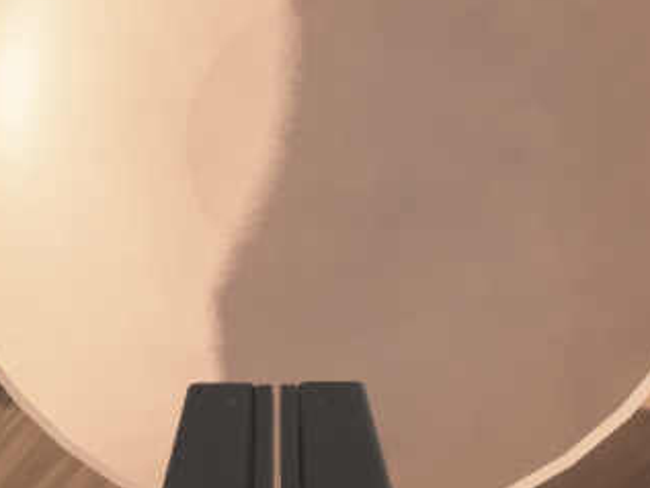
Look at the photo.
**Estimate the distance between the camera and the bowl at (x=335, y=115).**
Approximately 0.206 m

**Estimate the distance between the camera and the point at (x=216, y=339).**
Approximately 0.211 m

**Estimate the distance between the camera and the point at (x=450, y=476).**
Approximately 0.180 m

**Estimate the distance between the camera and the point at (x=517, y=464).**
Approximately 0.172 m

